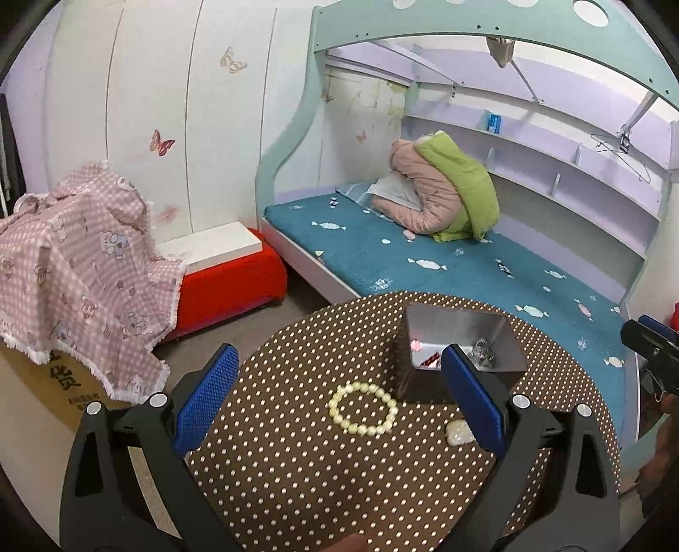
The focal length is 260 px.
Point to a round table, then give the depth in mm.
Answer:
(297, 445), 207 mm

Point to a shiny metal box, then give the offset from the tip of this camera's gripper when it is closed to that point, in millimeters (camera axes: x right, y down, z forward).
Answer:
[460,322], offset (152, 28, 169)

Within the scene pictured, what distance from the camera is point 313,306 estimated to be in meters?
1.40

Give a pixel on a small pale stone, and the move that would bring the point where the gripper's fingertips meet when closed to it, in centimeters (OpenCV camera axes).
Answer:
[458, 431], offset (12.5, 13.0, 8.3)

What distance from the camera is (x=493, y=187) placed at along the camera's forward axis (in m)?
1.22

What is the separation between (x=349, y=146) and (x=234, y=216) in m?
0.84

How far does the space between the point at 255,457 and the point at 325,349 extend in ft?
0.52

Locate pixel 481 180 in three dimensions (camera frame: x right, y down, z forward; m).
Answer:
(0.757, -0.495, 1.175)

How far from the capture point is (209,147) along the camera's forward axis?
103.5cm

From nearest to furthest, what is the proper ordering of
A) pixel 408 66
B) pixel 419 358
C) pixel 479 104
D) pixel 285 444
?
pixel 285 444 → pixel 419 358 → pixel 479 104 → pixel 408 66

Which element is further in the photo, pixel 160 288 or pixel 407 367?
pixel 160 288

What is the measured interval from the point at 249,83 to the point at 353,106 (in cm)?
69.2

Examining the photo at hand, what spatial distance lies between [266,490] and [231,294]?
1049mm

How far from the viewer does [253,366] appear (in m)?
0.28

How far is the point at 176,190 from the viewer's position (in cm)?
103.0

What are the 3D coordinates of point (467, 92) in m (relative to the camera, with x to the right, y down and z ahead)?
(0.864, -1.219, 1.280)

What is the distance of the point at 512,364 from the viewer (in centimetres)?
24.0

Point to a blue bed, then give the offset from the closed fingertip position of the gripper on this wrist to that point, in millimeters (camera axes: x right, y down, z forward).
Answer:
(445, 262), offset (471, -83, 963)

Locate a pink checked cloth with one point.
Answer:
[81, 272]

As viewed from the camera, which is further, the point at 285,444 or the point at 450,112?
the point at 450,112

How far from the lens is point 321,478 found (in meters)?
0.18

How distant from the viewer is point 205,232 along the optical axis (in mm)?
1210
